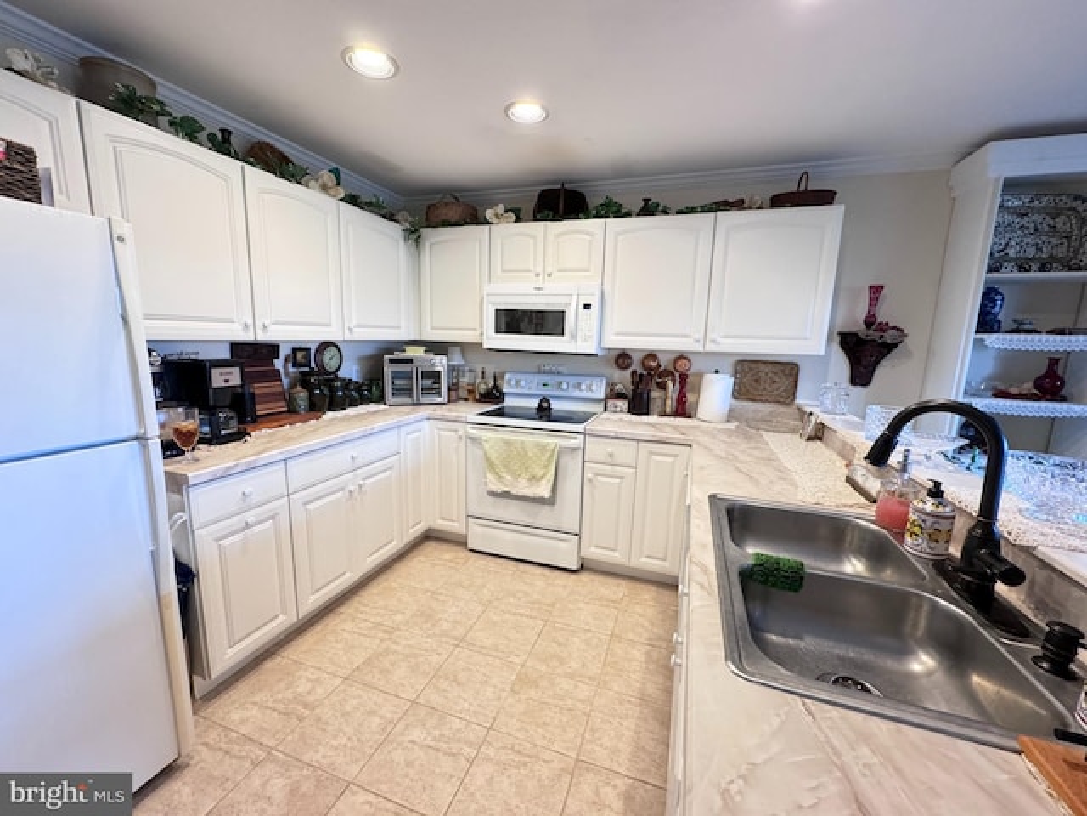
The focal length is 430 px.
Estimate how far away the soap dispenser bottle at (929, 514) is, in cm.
100.4
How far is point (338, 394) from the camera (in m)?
2.527
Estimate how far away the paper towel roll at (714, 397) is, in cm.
256.4
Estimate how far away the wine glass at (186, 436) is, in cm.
152.5
